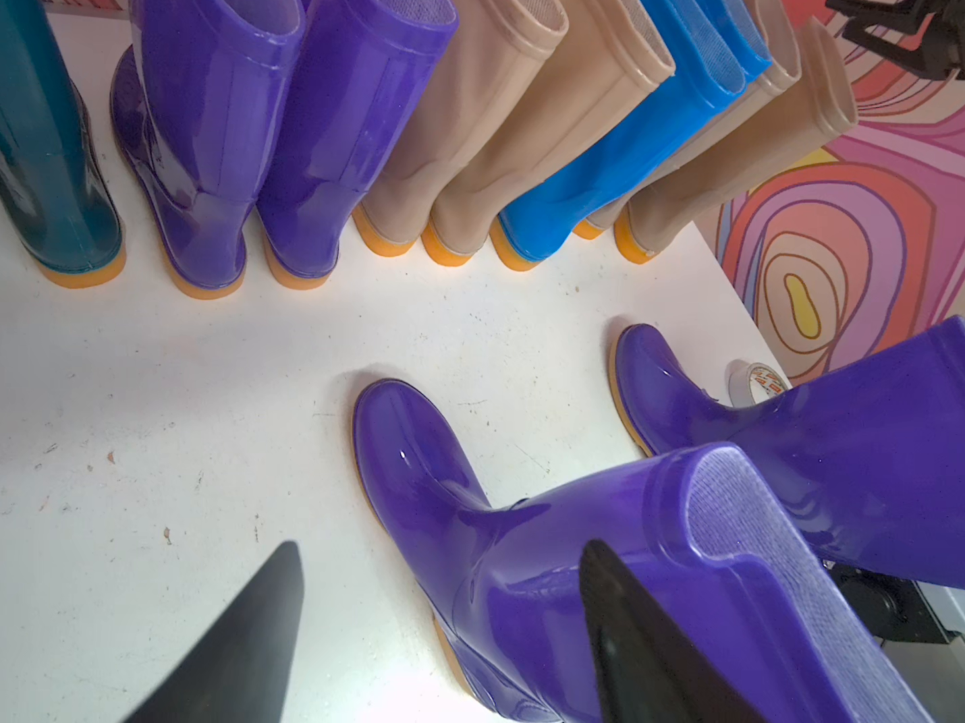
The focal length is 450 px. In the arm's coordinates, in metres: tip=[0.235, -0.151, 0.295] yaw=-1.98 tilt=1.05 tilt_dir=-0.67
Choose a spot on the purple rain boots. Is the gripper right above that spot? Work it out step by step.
Purple rain boots: at (885, 447)
Going straight down, the gripper lands at: (276, 583)
Gap right in the image ~ 0.381 m
Gap up in the image ~ 0.079 m
Image right, in the arm's axes = (cos(yaw), sin(yaw)) = (cos(-1.98), sin(-1.98)) = (-0.398, -0.917)
Image up, in the arm's axes = (-sin(yaw), cos(yaw)) = (0.917, -0.398)
Move = gap right * image right + gap up * image up = 0.381 * (-0.398, -0.917) + 0.079 * (0.917, -0.398) = (-0.079, -0.381) m
Target = tip + move = (0.235, -0.151) + (-0.079, -0.381) = (0.156, -0.532) m
Length of the move = sqrt((-0.079)**2 + (-0.381)**2) = 0.389 m
Lined up (within 0.02 m)? 0.389 >= 0.02, so no
